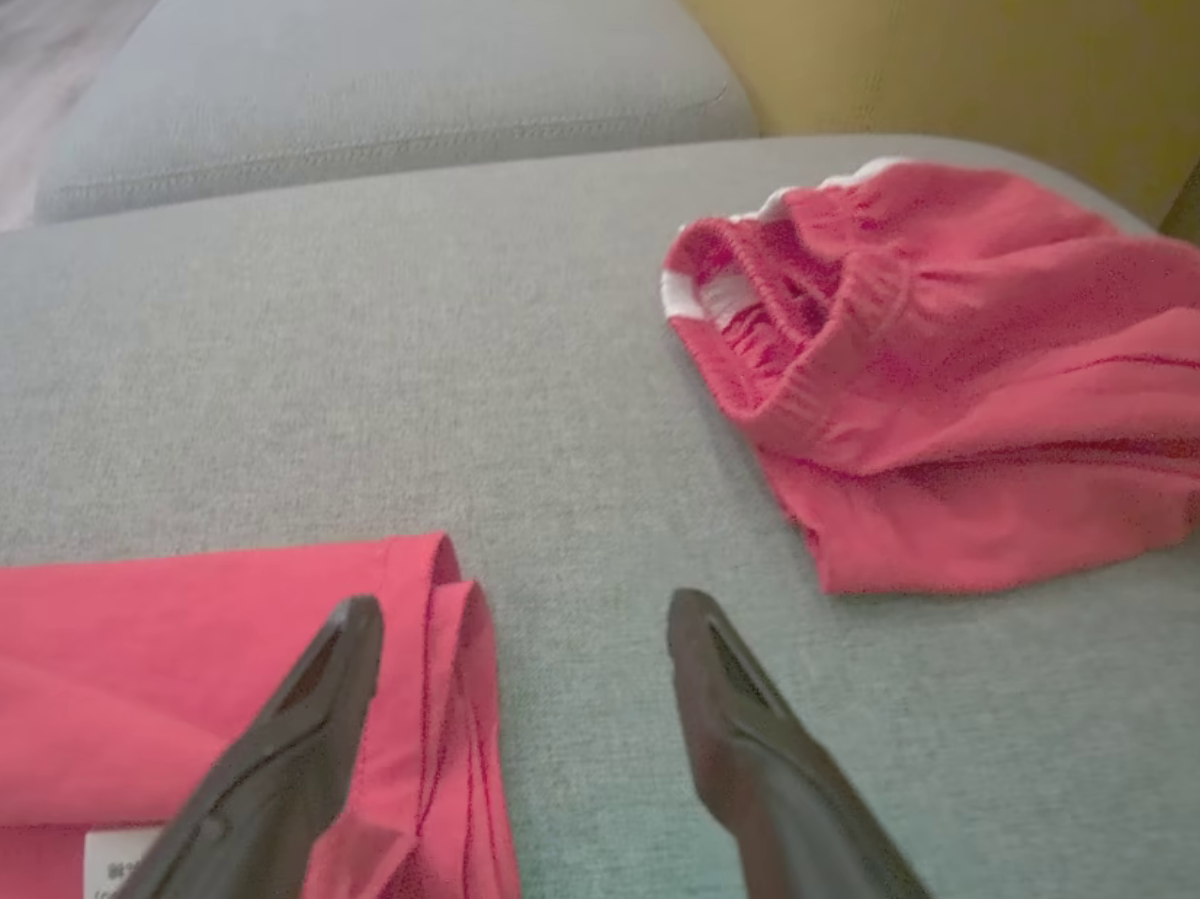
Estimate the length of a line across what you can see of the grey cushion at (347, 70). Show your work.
Physical size ≈ 49.4 cm
Edges: (78, 103), (697, 28)
Size in pixels = √((697 - 78)² + (103 - 28)²) = 624 px
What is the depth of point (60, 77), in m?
1.733
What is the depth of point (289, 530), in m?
0.201
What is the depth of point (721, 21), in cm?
60.2
